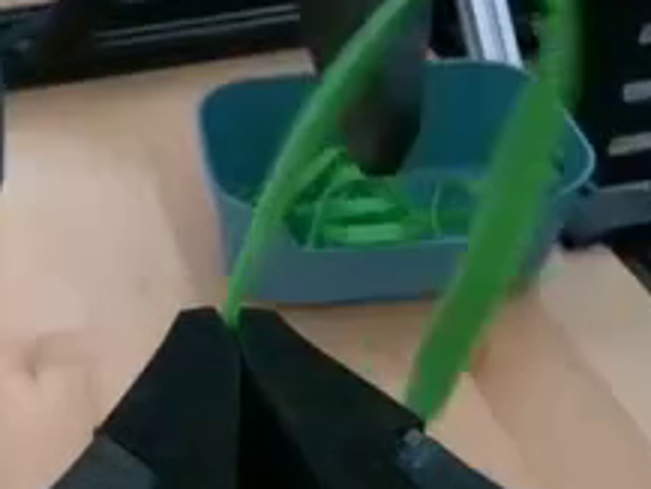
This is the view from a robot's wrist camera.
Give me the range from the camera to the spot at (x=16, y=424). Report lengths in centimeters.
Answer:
36.1cm
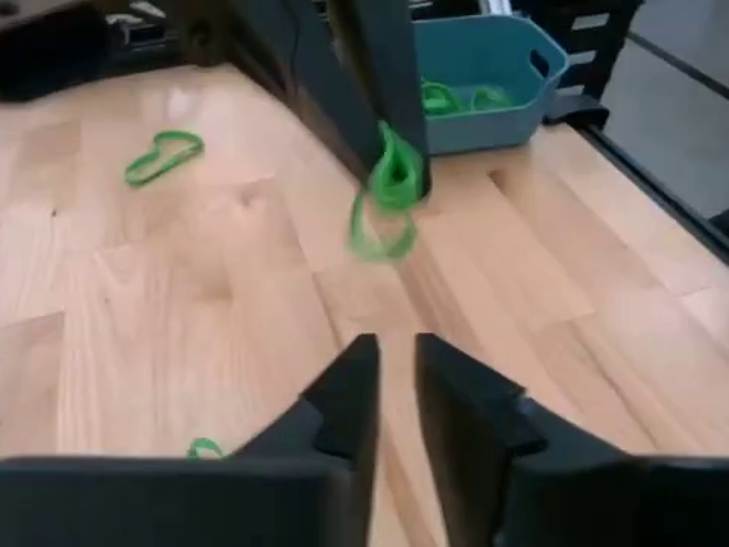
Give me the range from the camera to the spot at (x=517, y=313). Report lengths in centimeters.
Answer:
26.9cm
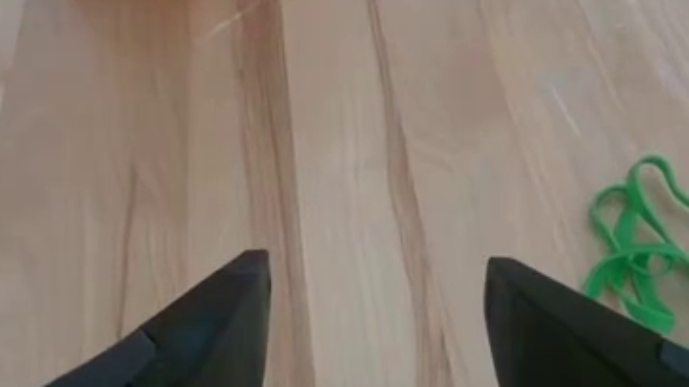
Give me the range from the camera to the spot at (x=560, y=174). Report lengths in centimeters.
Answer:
24.8cm
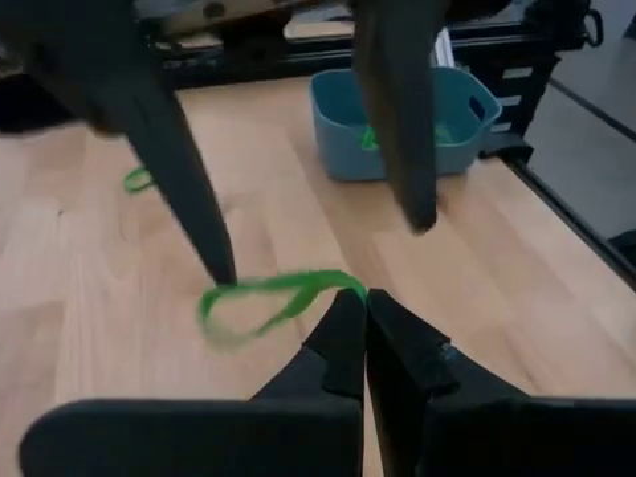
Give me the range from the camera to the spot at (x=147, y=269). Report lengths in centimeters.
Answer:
29.8cm
